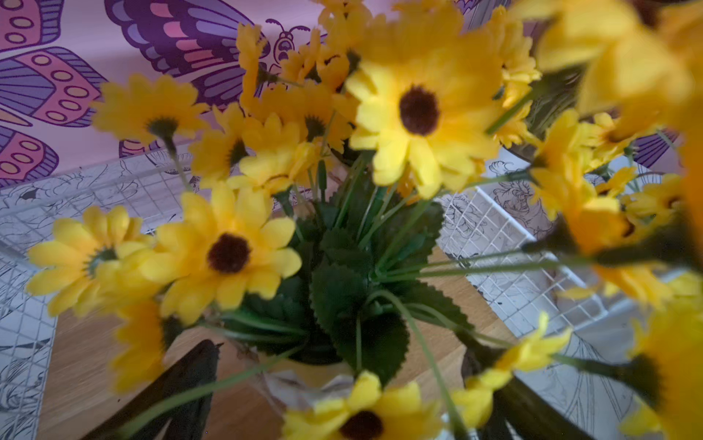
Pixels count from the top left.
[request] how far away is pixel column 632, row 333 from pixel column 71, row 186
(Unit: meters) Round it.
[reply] 0.52
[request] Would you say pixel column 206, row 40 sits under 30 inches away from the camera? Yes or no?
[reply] Yes
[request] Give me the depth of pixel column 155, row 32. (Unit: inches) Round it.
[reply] 11
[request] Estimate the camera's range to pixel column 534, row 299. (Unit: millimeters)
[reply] 209
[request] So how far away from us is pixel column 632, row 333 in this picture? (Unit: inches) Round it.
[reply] 7
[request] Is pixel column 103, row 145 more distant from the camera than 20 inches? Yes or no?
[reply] No
